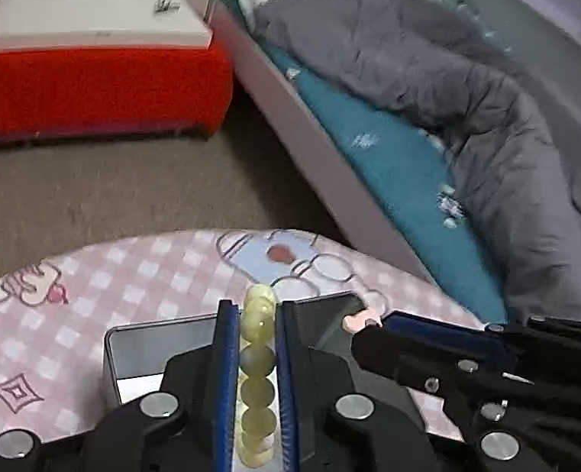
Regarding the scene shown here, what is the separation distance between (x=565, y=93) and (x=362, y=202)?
1.230 m

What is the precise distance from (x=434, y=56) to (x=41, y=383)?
4.114 ft

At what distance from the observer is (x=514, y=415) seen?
112mm

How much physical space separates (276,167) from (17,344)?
140.4 cm

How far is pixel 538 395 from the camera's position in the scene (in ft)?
0.390

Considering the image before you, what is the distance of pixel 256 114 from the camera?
1.726 meters

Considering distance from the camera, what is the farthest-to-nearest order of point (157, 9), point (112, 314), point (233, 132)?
1. point (233, 132)
2. point (157, 9)
3. point (112, 314)

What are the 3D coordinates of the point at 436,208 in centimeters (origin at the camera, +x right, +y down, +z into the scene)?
(31.9, -5.8, 99.8)

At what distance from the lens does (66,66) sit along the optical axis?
1.078 meters

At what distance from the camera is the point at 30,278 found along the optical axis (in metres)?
0.270

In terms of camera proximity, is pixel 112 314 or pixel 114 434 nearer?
pixel 114 434

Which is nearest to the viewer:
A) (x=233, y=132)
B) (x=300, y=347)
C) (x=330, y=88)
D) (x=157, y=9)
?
(x=300, y=347)

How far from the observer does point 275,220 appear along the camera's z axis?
4.704 ft

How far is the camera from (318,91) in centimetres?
117.6

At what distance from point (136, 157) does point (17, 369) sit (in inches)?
49.33

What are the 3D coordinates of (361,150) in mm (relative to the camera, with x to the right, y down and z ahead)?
(162, -191, 1051)

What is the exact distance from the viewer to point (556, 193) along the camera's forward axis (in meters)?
0.854

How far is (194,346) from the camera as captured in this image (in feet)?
0.726

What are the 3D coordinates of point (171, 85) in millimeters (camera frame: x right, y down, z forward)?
(-347, -438, 1304)

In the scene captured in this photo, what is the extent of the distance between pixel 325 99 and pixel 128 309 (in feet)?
3.206

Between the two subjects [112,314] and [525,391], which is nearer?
[525,391]

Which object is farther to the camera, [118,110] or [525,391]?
[118,110]

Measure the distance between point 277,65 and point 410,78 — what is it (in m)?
0.363
